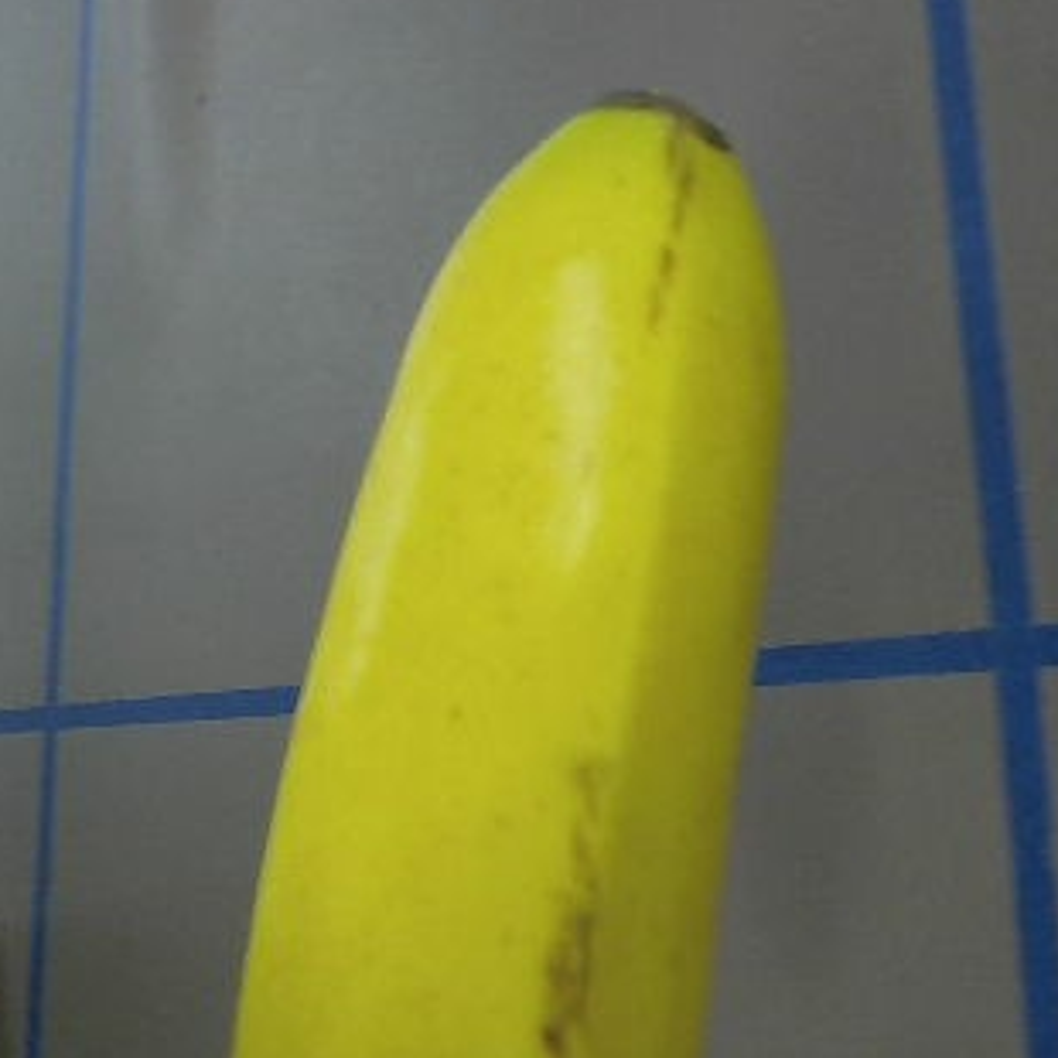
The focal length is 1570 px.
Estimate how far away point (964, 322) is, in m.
0.387
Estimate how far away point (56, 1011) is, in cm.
61.9
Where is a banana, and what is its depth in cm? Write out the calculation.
Pixel: (496, 848)
Edges: (302, 700), (735, 756)
Size in the image = √((735 − 302)² + (756 − 700)²) = 437 px
Actual size ≈ 3.8 cm
Depth = focal length × actual size / size in the image = 1570 × 3.8 / 437 = 13.7 cm
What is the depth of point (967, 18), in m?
0.399
